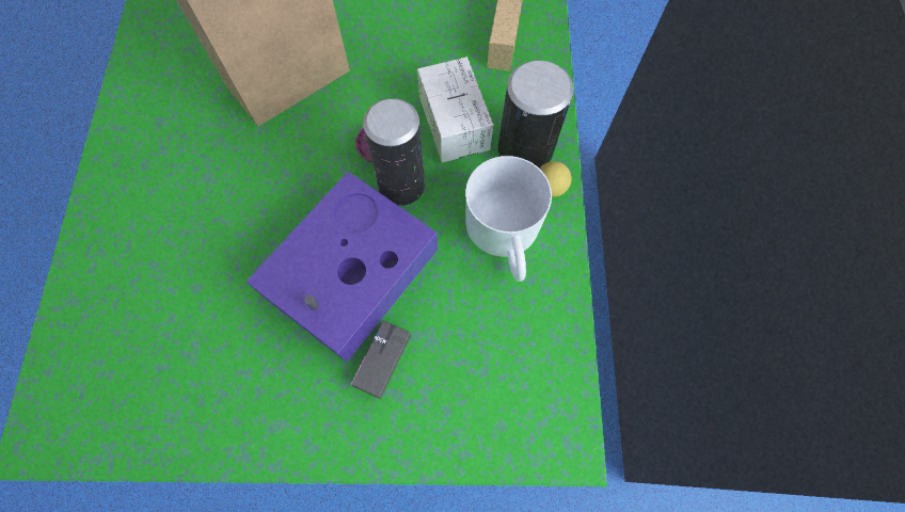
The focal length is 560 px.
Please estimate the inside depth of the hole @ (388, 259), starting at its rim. 22 millimetres
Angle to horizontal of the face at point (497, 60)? 90 degrees
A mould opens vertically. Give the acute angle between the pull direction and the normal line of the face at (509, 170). 88 degrees
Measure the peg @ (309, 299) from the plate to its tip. 21 millimetres
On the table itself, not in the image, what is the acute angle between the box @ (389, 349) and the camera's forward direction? 23 degrees
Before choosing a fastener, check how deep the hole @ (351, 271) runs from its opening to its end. 29 millimetres
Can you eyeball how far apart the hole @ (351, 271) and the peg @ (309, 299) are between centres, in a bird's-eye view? 50 millimetres
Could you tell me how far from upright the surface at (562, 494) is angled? 90 degrees
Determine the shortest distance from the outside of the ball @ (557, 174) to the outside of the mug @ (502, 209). 10 millimetres
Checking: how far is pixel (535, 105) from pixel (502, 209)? 132 millimetres
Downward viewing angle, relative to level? 69 degrees
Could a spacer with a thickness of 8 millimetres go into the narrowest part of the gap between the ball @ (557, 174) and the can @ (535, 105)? no
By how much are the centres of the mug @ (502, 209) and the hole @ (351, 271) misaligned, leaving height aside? 175 millimetres
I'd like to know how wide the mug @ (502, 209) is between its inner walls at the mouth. 85 millimetres
